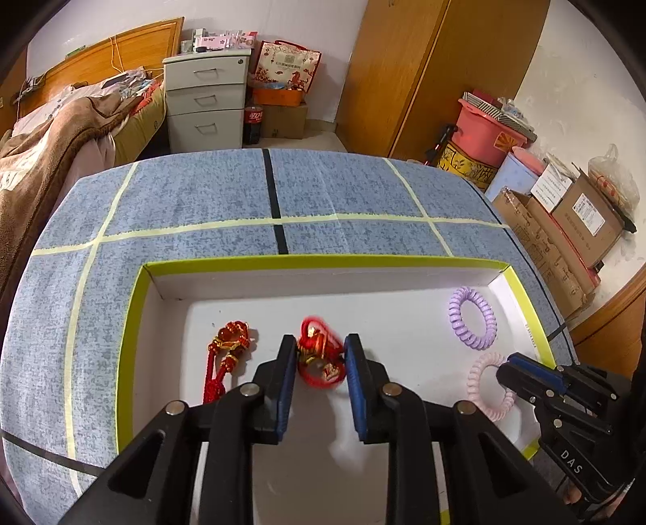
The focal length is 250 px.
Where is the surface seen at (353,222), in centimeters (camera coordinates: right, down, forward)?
(2.8, -4.6, 20.4)

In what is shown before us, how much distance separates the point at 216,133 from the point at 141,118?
0.42m

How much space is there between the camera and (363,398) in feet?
0.23

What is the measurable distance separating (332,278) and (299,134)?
59.01 inches

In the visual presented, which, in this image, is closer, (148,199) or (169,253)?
(169,253)

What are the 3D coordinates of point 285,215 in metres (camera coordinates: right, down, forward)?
(-0.027, -0.050, 0.193)

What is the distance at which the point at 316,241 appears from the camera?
0.605 feet

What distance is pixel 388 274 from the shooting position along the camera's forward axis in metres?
0.15

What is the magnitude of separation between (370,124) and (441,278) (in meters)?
1.14

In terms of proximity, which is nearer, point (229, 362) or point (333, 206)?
point (229, 362)

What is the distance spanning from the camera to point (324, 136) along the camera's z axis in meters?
1.47

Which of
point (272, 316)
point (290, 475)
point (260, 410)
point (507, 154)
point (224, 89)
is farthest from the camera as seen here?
point (224, 89)

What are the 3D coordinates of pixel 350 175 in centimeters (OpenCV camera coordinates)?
(3.3, -10.9, 24.7)

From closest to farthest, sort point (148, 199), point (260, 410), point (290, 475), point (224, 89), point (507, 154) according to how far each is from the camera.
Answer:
point (260, 410), point (290, 475), point (148, 199), point (507, 154), point (224, 89)

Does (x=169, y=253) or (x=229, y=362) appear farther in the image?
(x=169, y=253)

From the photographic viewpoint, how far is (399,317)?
0.16 m

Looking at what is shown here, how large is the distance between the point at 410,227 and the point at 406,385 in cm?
14.6

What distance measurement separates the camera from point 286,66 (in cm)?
98.7

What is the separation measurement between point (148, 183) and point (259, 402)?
0.764 ft

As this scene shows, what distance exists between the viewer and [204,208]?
182 millimetres

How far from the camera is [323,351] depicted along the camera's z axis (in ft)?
0.40

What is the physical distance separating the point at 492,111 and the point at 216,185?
3.191 feet

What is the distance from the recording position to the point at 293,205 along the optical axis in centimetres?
20.3
